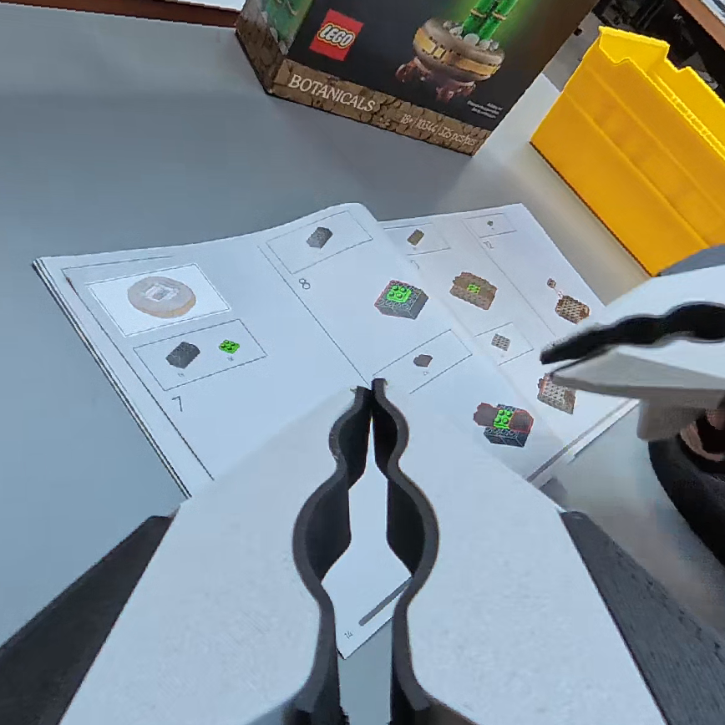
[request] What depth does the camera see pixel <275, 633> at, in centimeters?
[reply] Roughly 7.5 cm.
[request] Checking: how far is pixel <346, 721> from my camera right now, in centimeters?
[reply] The depth is 20.2 cm.
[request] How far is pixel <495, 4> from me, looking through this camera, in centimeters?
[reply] Somewhere near 44.2 cm.
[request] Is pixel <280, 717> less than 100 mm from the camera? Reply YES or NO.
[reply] YES.
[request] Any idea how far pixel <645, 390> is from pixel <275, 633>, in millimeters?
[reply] The distance is about 217 mm.
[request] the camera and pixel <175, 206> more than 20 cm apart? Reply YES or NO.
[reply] YES.
